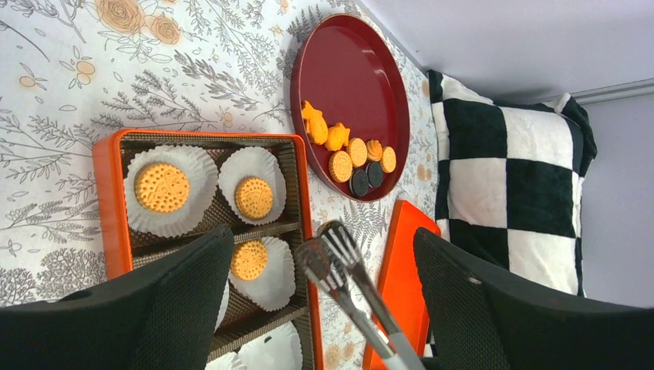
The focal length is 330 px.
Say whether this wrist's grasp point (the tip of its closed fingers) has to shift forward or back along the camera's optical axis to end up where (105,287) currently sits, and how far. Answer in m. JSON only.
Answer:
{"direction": "back", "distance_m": 0.069}

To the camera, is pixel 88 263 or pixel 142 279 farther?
pixel 88 263

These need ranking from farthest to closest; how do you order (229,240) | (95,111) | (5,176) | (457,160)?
(457,160) → (95,111) → (5,176) → (229,240)

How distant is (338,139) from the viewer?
1.637 ft

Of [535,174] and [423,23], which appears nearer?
[423,23]

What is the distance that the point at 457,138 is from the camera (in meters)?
0.785

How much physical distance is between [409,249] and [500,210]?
21.6cm

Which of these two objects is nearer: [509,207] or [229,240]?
[229,240]

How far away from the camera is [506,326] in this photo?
72mm

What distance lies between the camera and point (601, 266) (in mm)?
757

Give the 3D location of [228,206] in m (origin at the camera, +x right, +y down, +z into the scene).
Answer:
(-0.112, 0.021, 0.371)

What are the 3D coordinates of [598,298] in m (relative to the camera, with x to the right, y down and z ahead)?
(0.615, 0.252, 0.749)

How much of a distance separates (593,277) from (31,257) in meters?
0.998

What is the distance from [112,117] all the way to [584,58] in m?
0.872

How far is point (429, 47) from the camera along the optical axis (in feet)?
2.391

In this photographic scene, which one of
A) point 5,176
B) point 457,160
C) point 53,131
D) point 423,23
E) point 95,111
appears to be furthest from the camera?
point 457,160

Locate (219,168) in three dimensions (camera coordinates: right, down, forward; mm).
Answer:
(-118, -22, 359)

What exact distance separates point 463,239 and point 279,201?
0.514 metres

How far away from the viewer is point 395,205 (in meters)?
0.653

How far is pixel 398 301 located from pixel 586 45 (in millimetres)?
639

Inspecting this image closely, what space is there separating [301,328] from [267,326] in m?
0.069

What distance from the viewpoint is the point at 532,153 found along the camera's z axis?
710mm

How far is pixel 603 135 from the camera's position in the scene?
807mm

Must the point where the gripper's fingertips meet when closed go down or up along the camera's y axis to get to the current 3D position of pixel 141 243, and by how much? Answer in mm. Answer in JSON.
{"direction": "down", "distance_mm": 32}

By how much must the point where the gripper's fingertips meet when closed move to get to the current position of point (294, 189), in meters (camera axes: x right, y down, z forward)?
(-0.039, -0.018, 0.253)

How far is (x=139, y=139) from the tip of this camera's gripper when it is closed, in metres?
0.204

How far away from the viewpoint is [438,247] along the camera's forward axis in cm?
11.6
